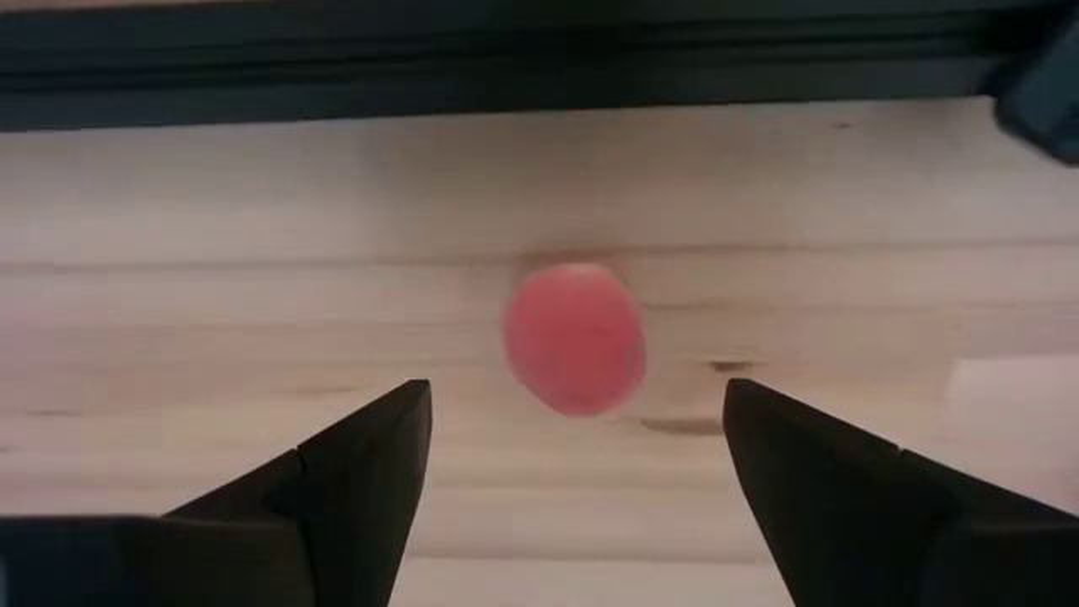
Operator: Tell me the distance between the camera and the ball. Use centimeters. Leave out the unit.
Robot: 12.1
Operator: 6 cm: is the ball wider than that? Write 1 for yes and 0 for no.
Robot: 0
